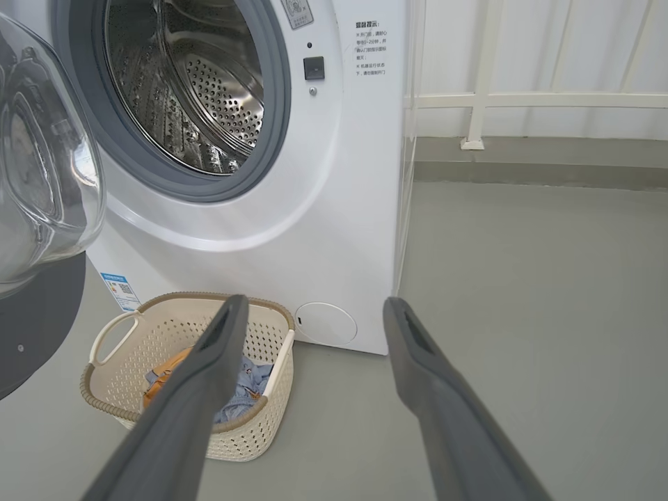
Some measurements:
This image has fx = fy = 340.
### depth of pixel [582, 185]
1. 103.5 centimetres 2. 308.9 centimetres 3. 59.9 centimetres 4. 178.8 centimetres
1. 103.5 centimetres

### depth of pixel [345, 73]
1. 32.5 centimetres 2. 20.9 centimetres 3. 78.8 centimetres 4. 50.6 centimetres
1. 32.5 centimetres

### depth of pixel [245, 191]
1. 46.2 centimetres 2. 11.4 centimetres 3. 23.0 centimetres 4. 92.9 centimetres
1. 46.2 centimetres

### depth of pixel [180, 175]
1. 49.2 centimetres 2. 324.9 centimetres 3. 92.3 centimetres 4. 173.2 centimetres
1. 49.2 centimetres

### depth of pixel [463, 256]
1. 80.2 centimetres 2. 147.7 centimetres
1. 80.2 centimetres

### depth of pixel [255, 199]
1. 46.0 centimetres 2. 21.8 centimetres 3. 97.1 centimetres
1. 46.0 centimetres

